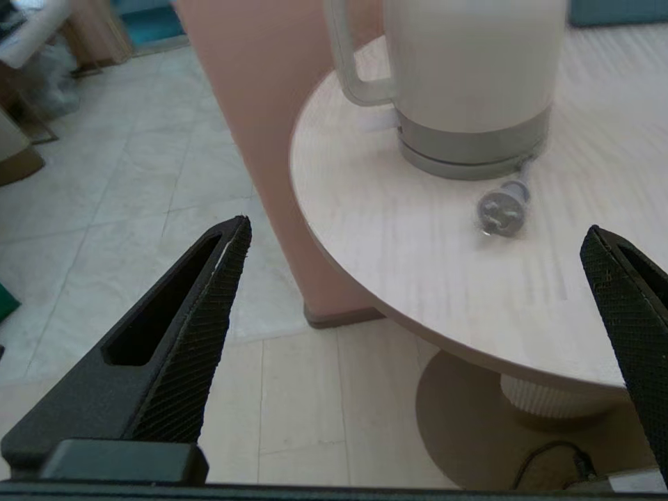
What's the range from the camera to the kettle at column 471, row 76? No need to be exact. around 0.3 metres
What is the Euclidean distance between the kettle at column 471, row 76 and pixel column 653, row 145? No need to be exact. around 0.2 metres
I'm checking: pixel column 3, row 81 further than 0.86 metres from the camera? yes
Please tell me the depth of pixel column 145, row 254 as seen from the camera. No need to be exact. around 1.6 metres
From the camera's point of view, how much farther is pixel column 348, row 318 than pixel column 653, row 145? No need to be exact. around 0.9 metres
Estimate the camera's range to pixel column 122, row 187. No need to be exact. around 1.9 metres
